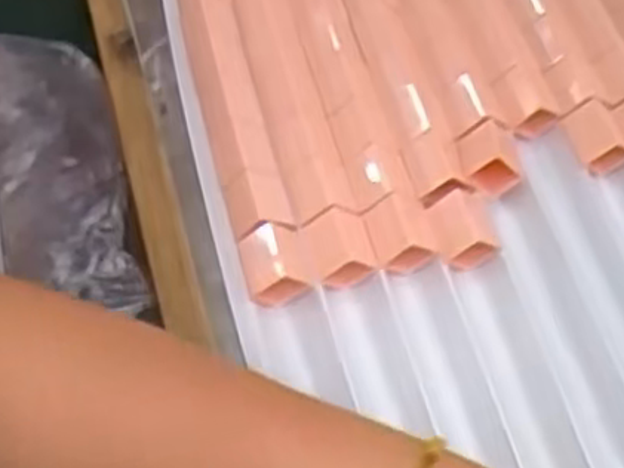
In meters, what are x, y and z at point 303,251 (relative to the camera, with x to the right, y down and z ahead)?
(-0.004, 0.008, 0.482)

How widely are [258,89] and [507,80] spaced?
0.134 m

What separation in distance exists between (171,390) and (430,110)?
23.0 centimetres

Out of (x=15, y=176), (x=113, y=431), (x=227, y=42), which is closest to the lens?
(x=113, y=431)

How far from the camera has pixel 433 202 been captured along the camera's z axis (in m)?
0.483

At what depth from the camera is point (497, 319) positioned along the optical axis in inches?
18.74

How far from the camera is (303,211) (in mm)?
471

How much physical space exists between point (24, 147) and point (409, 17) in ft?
1.120

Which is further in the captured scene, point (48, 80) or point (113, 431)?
point (48, 80)

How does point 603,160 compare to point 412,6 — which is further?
point 412,6

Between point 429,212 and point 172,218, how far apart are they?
0.125 m

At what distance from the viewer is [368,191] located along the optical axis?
0.477 meters

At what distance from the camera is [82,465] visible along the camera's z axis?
0.336m

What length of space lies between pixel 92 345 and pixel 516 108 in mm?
272

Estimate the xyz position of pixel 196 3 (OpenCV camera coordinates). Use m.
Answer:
(-0.063, -0.126, 0.532)

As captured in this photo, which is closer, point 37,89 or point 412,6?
point 412,6

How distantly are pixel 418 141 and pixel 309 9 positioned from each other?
4.29 inches

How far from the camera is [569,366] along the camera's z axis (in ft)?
1.537

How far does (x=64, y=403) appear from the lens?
13.18 inches

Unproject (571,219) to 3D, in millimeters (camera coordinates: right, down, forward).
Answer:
(131, -7, 493)

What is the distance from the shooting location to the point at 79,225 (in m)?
0.680

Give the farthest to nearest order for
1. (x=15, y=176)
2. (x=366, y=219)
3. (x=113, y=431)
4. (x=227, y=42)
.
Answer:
1. (x=15, y=176)
2. (x=227, y=42)
3. (x=366, y=219)
4. (x=113, y=431)

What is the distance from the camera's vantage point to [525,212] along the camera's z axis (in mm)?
495
